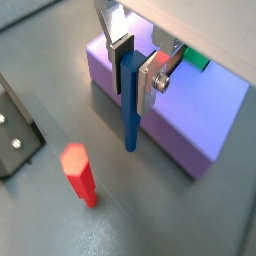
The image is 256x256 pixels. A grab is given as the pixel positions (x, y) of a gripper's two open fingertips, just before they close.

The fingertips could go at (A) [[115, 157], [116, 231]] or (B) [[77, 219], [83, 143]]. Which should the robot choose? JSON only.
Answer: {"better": "B", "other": "misses"}

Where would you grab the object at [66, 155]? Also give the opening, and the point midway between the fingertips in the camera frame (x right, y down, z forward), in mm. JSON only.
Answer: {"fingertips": [[61, 194], [101, 162]], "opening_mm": 44, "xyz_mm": [-42, 36, 152]}

